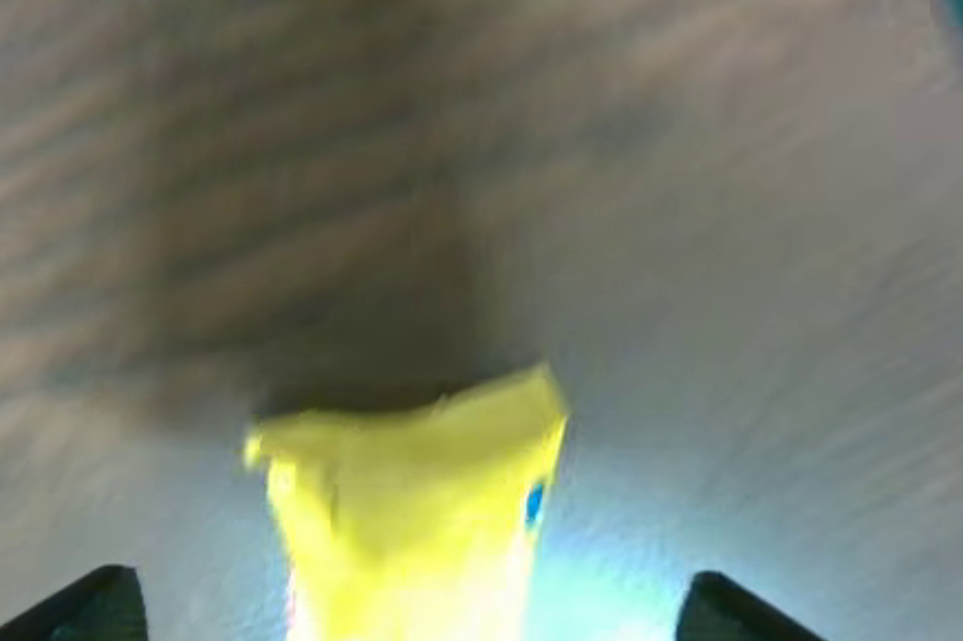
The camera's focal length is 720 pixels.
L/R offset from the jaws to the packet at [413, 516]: Right by 2 mm
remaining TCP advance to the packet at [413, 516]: 38 mm
